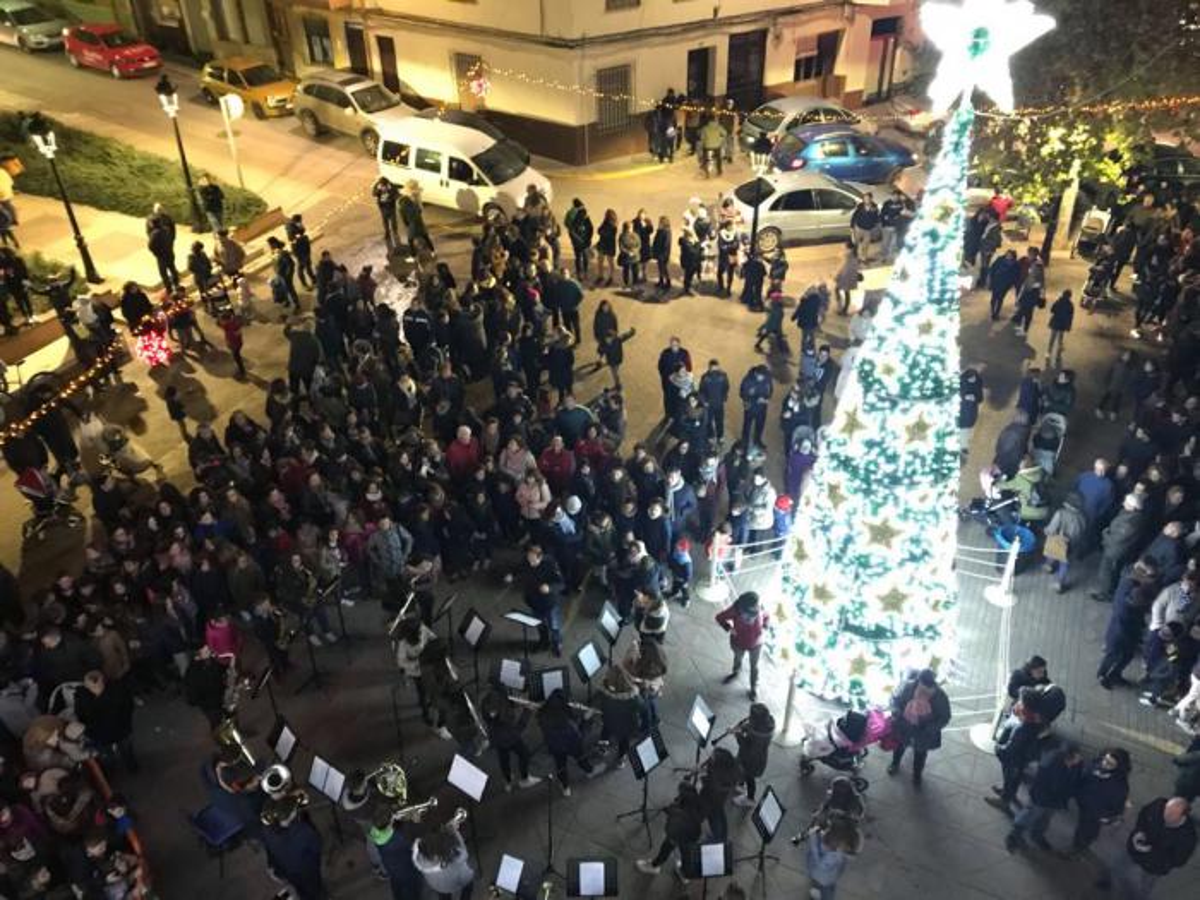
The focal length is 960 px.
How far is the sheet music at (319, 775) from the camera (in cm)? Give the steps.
Opposite edges: (321, 757), (314, 788)
True span ≈ 27.4 cm
Span in the image = sqrt((321 - 314)^2 + (788 - 757)^2) = 32 px
Depth = focal length * true span / span in the image = 960 * 27.4 / 32 = 822.0 cm
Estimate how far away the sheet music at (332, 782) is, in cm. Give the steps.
Opposite edges: (338, 769), (330, 799)
True span ≈ 26.8 cm
Span in the image = sqrt((338 - 330)^2 + (799 - 769)^2) = 31 px
Depth = focal length * true span / span in the image = 960 * 26.8 / 31 = 829.9 cm
